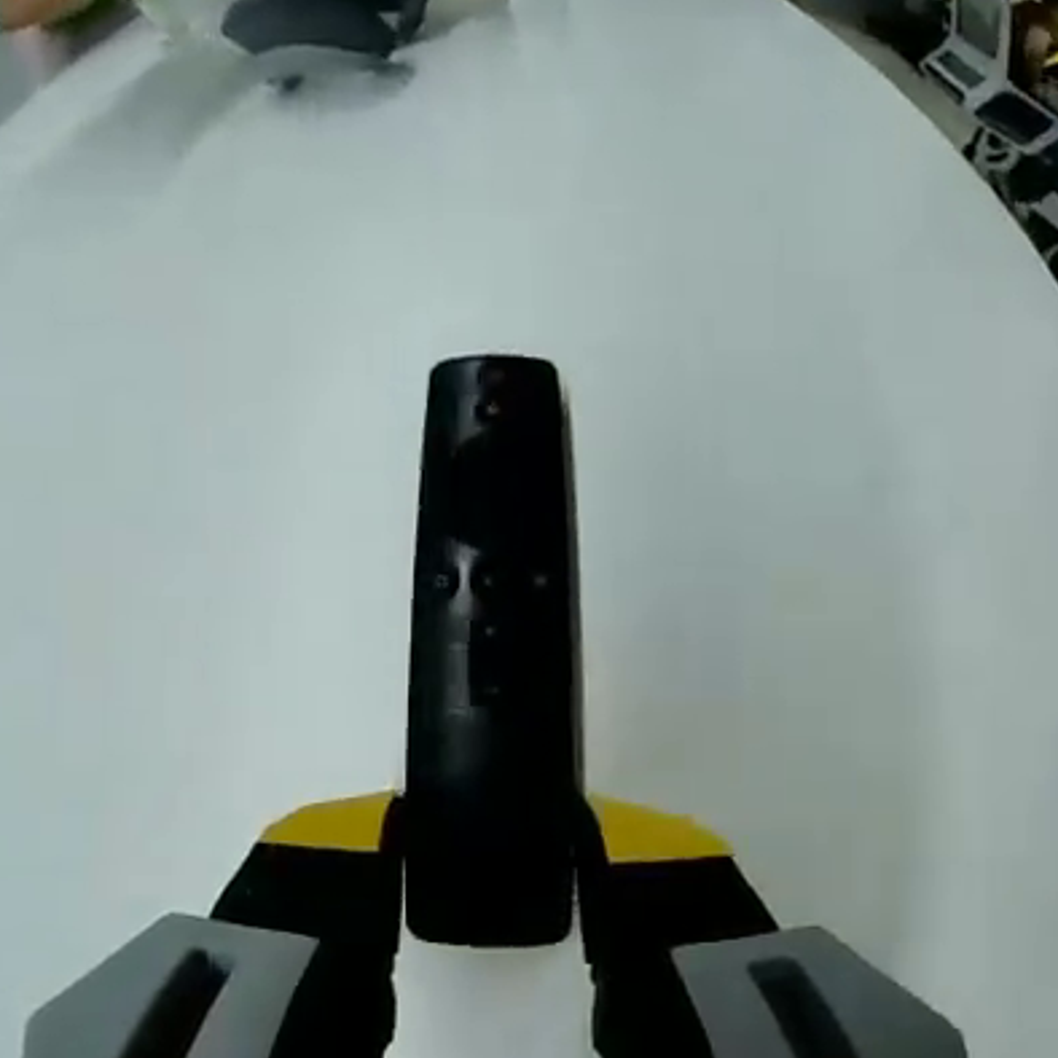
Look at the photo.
Side to side, the width of the long black remote is about 1.4 inches.
The long black remote sits 4.4 inches from the camera.
